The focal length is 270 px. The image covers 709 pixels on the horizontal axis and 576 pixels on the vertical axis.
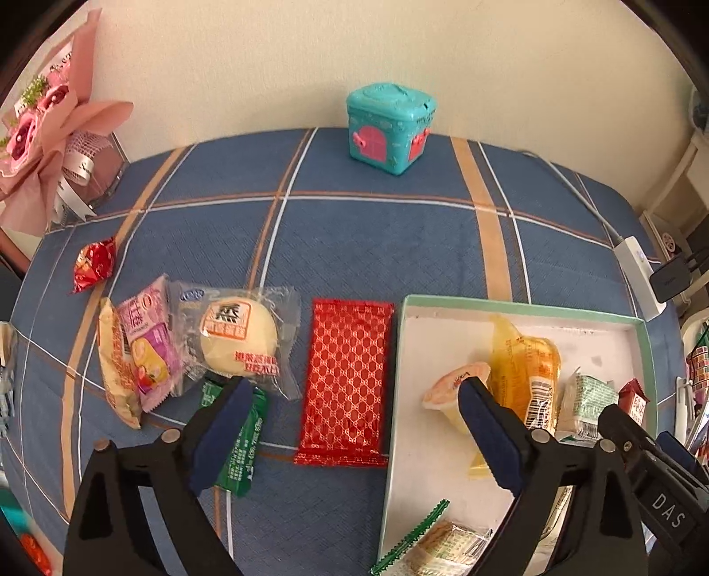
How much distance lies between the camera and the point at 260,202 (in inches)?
10.02

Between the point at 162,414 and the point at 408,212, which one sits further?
the point at 408,212

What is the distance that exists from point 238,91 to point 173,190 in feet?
0.543

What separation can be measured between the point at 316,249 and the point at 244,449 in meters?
0.165

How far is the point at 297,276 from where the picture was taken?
0.217 metres

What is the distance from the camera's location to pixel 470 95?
0.258 meters

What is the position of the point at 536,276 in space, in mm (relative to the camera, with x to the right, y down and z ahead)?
(176, -27, 217)

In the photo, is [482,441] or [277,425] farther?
[277,425]

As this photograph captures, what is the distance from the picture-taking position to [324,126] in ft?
1.061

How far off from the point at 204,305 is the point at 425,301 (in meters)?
0.147

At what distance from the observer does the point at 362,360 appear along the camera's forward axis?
182 millimetres

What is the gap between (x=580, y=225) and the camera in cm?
25.1

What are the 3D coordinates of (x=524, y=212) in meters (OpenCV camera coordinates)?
(0.193, -0.104, 0.250)

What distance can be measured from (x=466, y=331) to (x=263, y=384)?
15.2 cm

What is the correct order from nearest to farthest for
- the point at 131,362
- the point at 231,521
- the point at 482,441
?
the point at 482,441 < the point at 231,521 < the point at 131,362

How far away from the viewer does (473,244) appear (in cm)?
22.9

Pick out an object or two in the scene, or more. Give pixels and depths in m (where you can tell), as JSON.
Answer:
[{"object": "small red candy packet", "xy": [94, 263]}, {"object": "teal toy box", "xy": [389, 125], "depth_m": 0.217}, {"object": "steamed cake packet", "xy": [242, 340], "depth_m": 0.154}, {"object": "pink bouquet", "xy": [49, 129]}, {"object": "red foil packet", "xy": [348, 381], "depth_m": 0.176}, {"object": "purple packet", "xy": [149, 345], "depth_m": 0.160}]

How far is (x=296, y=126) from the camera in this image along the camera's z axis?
323 mm
